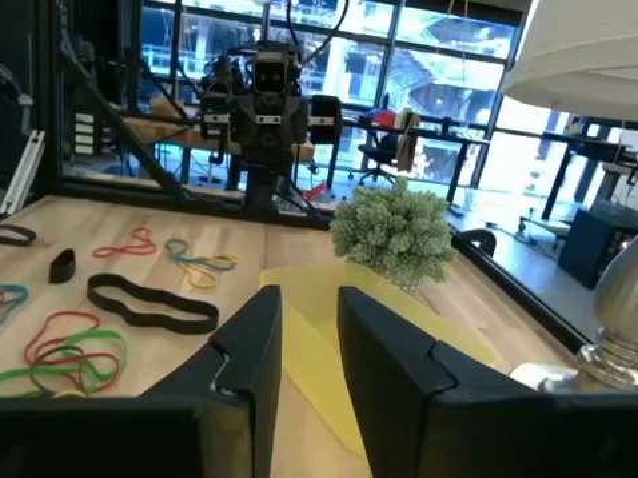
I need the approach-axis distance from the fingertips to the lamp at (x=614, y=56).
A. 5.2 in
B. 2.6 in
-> A. 5.2 in
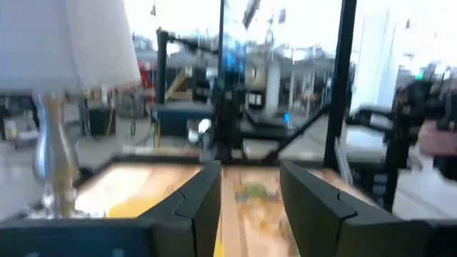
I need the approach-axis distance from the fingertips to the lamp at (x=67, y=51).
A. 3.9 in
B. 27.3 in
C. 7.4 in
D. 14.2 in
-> C. 7.4 in
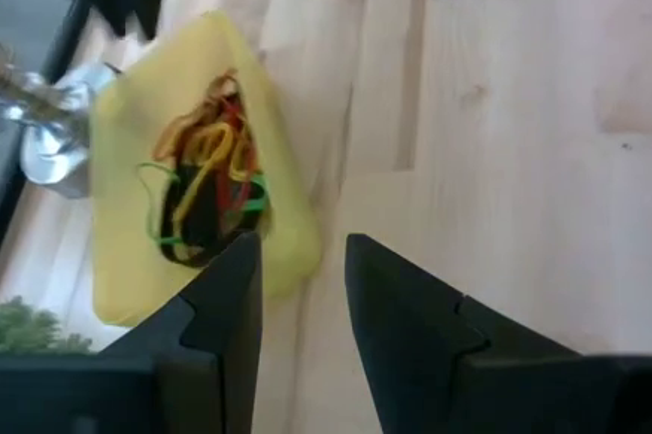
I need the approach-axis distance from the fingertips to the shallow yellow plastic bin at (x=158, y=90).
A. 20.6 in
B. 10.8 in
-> B. 10.8 in
